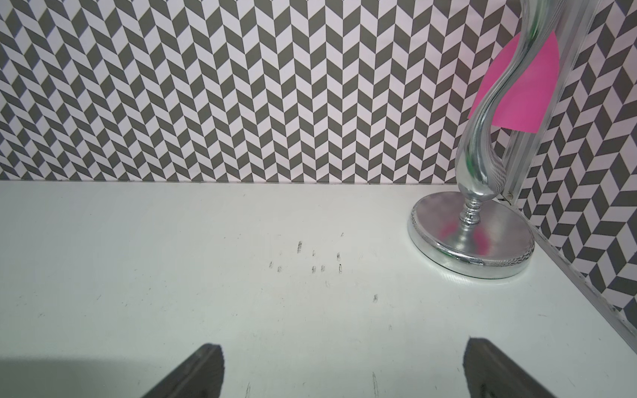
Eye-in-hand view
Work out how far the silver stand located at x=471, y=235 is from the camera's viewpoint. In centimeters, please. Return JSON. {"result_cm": 29.8}
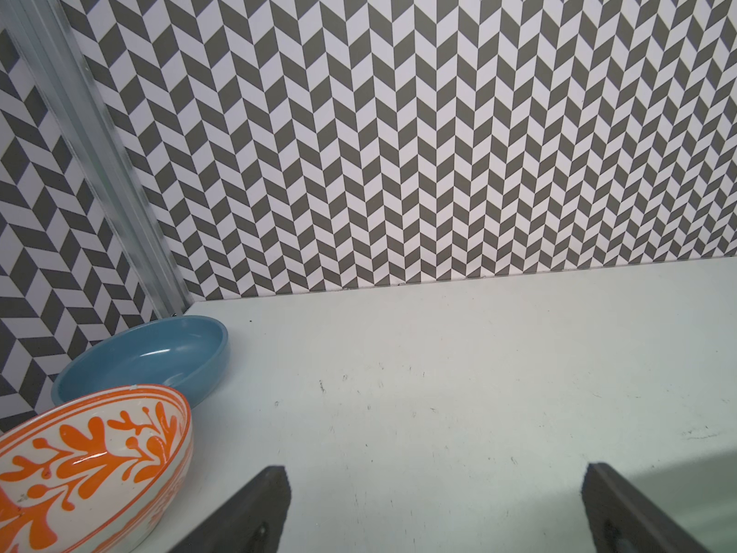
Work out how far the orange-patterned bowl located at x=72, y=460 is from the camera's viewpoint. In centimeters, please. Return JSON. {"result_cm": 25.3}
